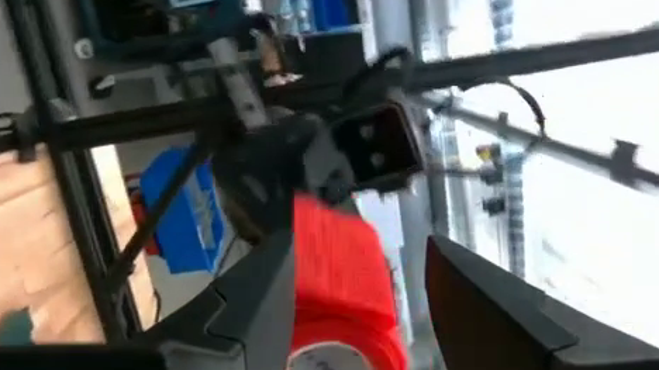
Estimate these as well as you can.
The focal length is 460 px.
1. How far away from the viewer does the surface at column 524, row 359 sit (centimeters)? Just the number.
6.4
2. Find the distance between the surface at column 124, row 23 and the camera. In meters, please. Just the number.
2.369
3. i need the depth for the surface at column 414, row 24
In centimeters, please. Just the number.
451.8
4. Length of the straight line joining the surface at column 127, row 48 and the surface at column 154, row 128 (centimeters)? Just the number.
200.0
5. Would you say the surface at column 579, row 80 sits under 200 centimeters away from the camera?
Nope
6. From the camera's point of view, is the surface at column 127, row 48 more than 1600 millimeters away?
Yep
